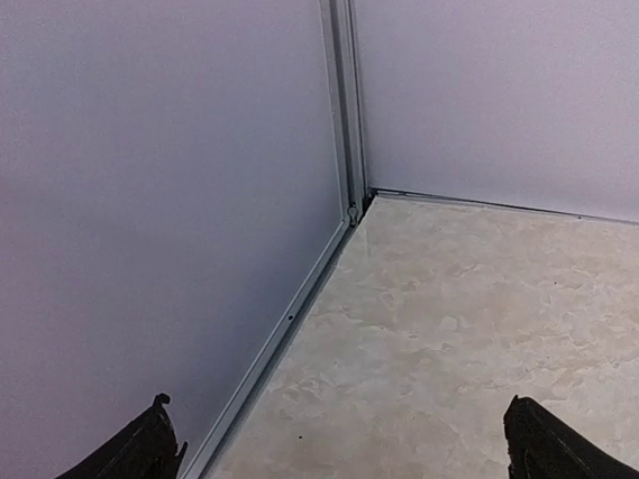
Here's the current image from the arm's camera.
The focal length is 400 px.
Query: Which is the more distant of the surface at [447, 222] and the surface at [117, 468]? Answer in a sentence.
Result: The surface at [447, 222] is the farther one.
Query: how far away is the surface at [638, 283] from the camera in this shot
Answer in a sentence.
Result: It's roughly 28.8 cm from the lens.
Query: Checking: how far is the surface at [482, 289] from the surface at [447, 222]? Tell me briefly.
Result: ~11.3 cm
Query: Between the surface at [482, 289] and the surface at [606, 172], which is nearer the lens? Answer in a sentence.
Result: The surface at [482, 289] sits closer.
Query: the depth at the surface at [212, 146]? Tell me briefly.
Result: Looks like 26.1 cm.
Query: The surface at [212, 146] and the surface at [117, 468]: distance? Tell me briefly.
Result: Approximately 22.6 cm.
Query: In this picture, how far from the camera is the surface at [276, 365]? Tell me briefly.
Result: 29.0 cm from the camera.
